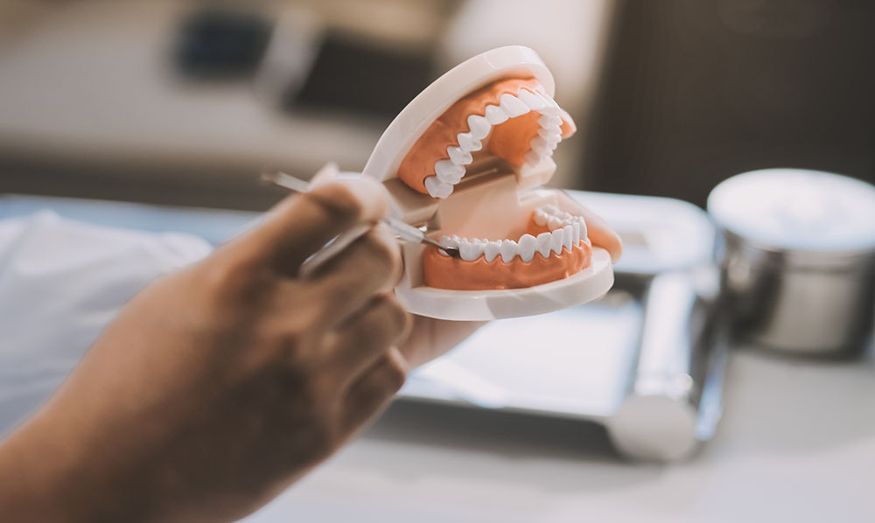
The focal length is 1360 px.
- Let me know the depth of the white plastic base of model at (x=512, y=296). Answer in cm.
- Approximately 49.0cm.
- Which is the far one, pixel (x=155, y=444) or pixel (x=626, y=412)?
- Pixel (x=626, y=412) is the more distant one.
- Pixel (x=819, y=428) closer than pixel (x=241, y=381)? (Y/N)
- N
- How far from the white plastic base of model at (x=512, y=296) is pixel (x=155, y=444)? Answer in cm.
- It's about 14.3cm.
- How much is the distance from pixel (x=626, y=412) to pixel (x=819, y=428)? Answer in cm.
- Around 11.4cm.
